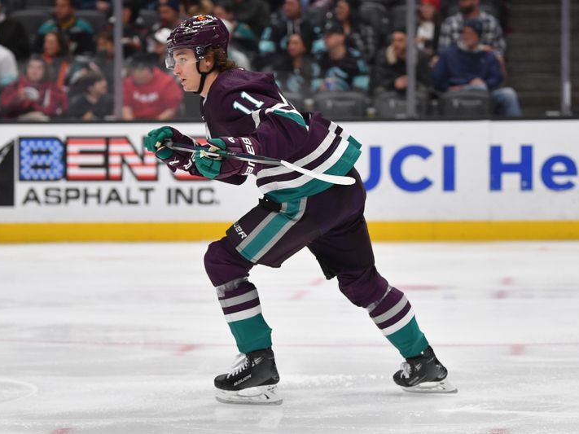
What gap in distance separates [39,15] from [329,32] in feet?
7.48

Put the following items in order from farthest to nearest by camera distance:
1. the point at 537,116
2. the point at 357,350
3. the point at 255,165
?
the point at 537,116
the point at 357,350
the point at 255,165

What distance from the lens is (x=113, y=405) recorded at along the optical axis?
6568 mm

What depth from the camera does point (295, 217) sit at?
261 inches

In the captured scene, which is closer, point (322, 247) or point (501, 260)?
point (322, 247)

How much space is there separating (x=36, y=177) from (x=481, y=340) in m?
8.89

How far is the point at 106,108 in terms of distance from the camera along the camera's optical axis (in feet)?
56.8

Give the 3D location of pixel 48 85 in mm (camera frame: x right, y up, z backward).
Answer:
(-1816, 994, -17241)

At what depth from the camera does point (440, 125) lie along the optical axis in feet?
56.1

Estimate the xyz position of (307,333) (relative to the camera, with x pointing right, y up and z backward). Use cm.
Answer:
(7, -47, -923)

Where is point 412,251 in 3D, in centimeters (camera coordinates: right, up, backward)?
(84, -23, -1565)

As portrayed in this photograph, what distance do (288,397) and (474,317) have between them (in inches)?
130

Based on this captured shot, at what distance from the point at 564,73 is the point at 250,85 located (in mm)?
11021

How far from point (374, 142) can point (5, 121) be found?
9.15 ft

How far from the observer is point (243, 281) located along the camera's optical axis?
266 inches

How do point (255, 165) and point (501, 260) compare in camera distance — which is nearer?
point (255, 165)

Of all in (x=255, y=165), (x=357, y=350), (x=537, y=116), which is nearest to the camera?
(x=255, y=165)

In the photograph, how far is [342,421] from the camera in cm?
615

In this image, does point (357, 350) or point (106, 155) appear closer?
point (357, 350)

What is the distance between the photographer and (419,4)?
676 inches

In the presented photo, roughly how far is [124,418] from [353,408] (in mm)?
672

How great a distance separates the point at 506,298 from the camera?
11.2 metres

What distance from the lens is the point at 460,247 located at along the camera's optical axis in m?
16.1
